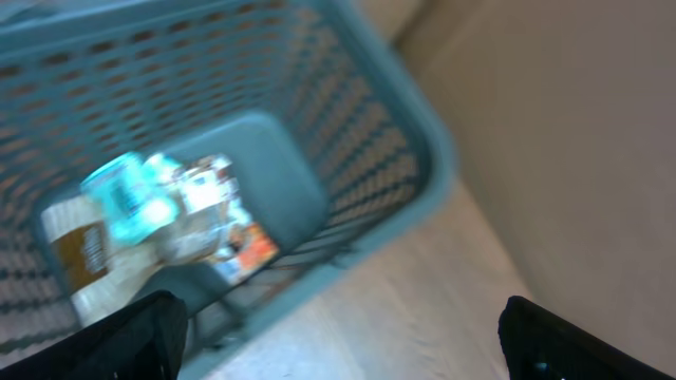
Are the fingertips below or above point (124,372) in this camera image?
Above
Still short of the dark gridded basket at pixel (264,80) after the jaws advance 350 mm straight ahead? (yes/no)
Yes
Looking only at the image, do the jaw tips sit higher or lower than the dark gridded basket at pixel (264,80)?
Lower
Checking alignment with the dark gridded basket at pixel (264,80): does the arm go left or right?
Left
